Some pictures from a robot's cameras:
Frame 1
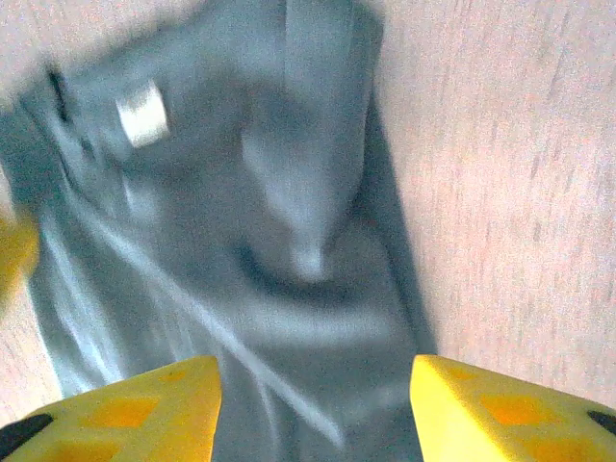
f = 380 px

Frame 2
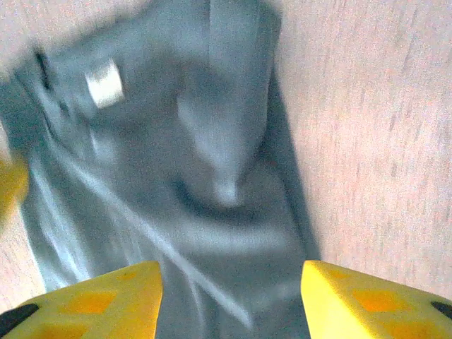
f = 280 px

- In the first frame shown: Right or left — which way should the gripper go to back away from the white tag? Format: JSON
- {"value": "right"}
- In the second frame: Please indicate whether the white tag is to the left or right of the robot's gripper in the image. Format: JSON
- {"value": "left"}
